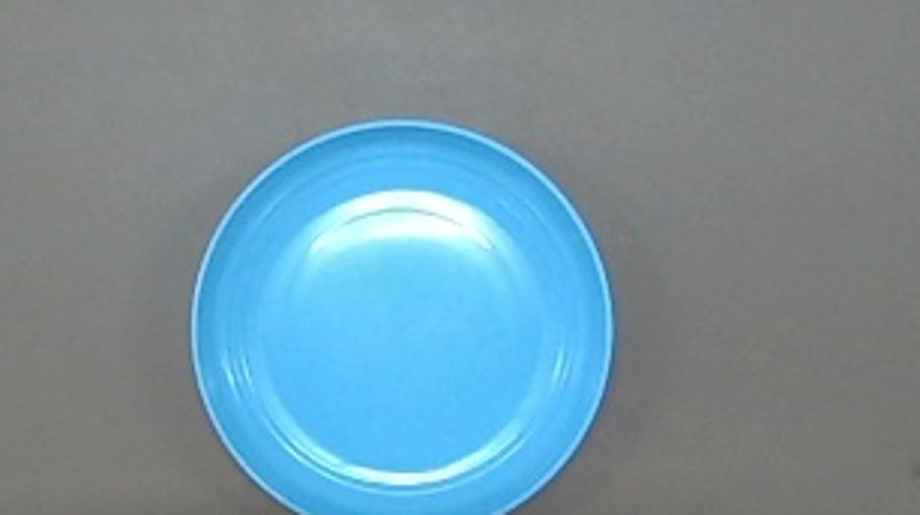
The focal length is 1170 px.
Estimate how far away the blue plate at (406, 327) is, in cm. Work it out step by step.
Physical span: about 19.7 cm
Edge pixels: (190, 330), (612, 330)
Span in pixels = 612 - 190 = 422 px
Depth = focal length * physical span / span in pixels = 1170 * 19.7 / 422 = 54.6 cm
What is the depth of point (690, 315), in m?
0.564
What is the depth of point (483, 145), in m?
0.536
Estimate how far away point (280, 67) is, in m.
0.559
